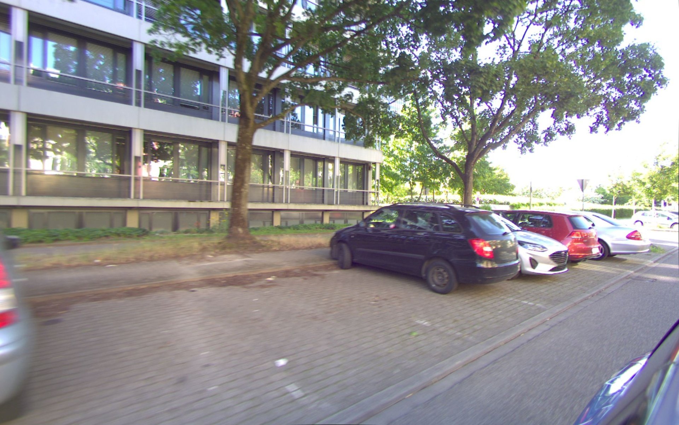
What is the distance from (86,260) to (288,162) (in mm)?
13538

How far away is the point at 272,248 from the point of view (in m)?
9.24

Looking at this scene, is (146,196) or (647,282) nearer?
(647,282)

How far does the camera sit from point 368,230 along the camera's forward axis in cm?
731

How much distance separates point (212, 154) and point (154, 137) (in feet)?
9.01

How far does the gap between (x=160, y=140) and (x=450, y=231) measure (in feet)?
49.6

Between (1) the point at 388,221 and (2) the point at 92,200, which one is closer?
(1) the point at 388,221

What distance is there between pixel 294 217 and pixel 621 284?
648 inches

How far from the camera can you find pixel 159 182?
16599mm

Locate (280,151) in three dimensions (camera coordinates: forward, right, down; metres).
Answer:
(20.77, -3.23, -3.23)

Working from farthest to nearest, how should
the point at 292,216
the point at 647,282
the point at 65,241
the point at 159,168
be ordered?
the point at 292,216 > the point at 159,168 > the point at 65,241 > the point at 647,282

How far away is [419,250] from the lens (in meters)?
6.39

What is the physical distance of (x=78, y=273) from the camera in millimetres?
6004

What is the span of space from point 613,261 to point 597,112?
9.44m

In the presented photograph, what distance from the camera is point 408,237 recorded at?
21.4 ft

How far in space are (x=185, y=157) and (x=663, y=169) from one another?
115ft

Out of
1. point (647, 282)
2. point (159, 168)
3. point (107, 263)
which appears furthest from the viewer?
point (159, 168)

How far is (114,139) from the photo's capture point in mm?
17849

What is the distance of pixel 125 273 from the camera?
616cm

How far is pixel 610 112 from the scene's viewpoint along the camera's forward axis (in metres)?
14.8

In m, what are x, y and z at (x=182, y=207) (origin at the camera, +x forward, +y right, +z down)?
(17.10, -7.41, -0.03)

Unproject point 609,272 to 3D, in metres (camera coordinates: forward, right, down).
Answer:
(8.41, 6.57, 1.47)

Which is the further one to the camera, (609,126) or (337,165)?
(337,165)
